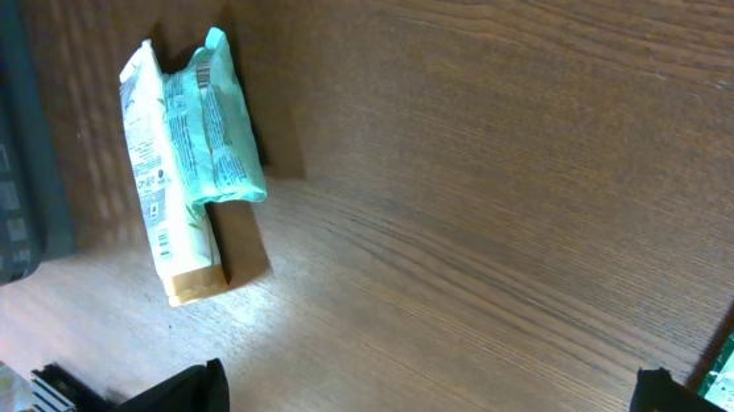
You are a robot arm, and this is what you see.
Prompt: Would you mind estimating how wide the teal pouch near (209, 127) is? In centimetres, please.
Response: Roughly 6 cm.

